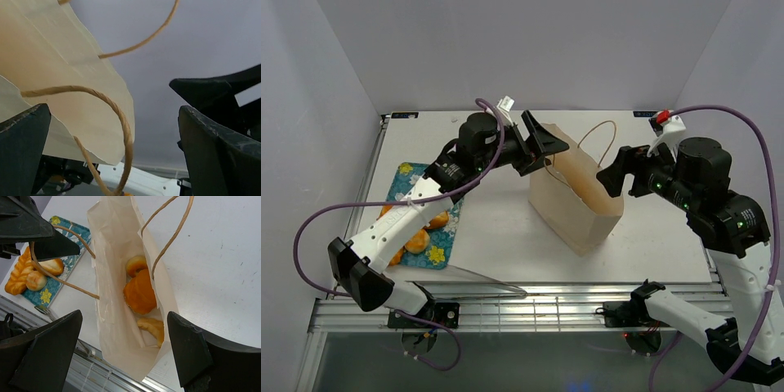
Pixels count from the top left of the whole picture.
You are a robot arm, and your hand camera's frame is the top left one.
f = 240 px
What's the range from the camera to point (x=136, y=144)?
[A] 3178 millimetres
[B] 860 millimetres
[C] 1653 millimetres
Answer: B
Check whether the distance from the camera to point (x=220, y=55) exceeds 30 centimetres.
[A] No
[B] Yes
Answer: B
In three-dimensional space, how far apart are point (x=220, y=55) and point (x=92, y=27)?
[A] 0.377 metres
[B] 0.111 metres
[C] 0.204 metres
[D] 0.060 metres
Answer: A
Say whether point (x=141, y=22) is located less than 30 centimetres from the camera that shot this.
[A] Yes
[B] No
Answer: B
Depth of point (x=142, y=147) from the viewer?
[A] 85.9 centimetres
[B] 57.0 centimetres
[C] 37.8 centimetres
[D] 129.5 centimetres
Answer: A
